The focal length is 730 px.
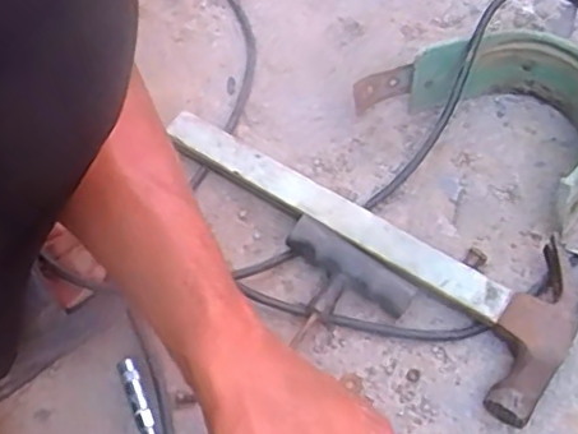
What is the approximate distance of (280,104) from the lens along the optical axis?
0.61m

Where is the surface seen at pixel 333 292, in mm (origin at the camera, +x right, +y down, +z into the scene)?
(30, 51, 494)

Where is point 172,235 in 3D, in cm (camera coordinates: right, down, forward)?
(-5.4, 0.9, 34.1)

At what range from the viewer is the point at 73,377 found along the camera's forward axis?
49.4 centimetres

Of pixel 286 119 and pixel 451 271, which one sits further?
pixel 286 119

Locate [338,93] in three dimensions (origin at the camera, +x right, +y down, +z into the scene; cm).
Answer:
(4.2, -10.4, 61.5)

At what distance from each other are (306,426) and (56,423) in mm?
231

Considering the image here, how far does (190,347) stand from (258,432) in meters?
0.05

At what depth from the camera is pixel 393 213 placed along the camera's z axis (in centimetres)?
55.3

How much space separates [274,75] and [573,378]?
0.34m

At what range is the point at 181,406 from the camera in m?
0.48

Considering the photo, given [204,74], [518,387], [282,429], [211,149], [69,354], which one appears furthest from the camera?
[204,74]

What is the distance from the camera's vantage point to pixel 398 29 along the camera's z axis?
0.66 metres

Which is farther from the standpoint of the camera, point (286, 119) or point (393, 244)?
point (286, 119)

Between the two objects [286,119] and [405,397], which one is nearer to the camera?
[405,397]

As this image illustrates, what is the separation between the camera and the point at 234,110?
1.979ft

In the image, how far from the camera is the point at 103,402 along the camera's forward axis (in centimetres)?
48.5

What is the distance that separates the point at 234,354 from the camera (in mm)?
331

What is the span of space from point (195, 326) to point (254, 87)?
12.85 inches

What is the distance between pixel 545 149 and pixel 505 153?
0.04m

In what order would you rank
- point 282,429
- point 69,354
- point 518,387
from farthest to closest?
point 69,354 > point 518,387 > point 282,429

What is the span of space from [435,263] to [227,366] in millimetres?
214

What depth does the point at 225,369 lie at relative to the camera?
1.076 feet
